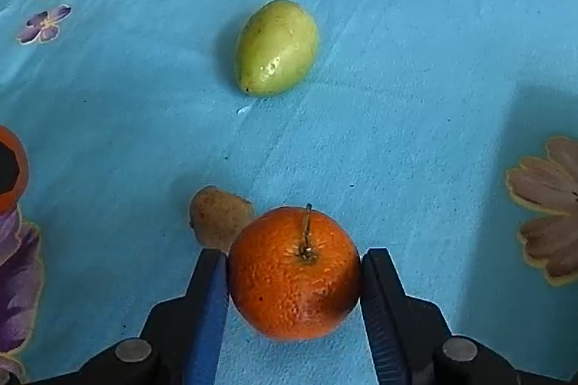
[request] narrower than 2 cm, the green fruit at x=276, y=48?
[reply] No.
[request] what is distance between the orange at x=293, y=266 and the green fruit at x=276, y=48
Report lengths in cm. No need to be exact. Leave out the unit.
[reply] 12
